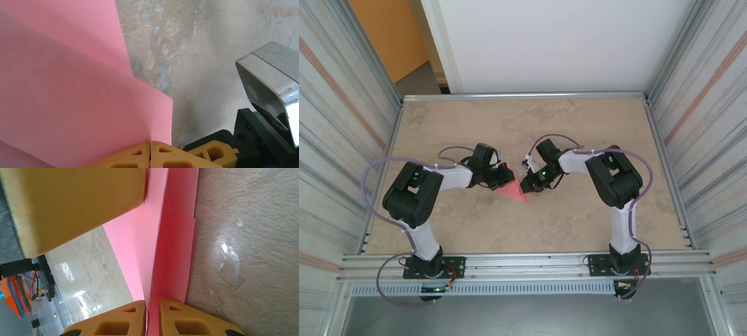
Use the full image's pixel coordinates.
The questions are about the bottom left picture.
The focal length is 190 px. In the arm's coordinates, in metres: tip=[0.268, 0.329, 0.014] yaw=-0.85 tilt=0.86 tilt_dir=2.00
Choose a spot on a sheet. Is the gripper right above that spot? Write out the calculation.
Sheet: at (178, 194)
Going straight down, the gripper lands at: (153, 307)
Gap right in the image: about 0.014 m
Gap up in the image: about 0.053 m
Image right, in the arm's axes = (cos(yaw), sin(yaw)) = (cos(-0.85), sin(-0.85)) = (0.660, -0.751)
Image up, in the arm's axes = (-sin(yaw), cos(yaw)) = (0.751, 0.660)
Move = gap right * image right + gap up * image up = 0.014 * (0.660, -0.751) + 0.053 * (0.751, 0.660) = (0.049, 0.024) m
Goal = tip + move = (0.268, 0.329) + (0.049, 0.024) = (0.317, 0.353) m
Length of the move = sqrt(0.049^2 + 0.024^2) = 0.055 m
Lined up (within 0.02 m)? 0.055 >= 0.02, so no
